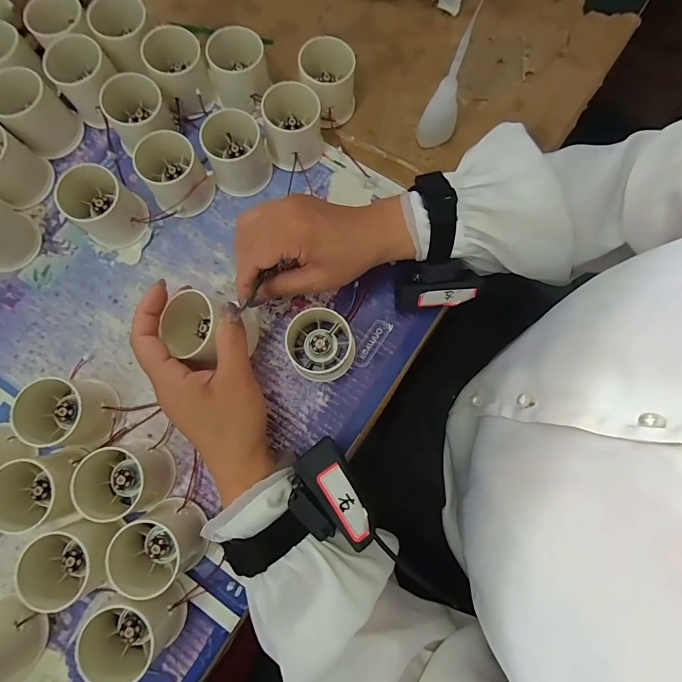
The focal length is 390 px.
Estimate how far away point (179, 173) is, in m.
0.327
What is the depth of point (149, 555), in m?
0.265
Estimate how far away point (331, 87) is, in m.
0.344
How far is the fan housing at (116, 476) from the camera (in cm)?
30.1
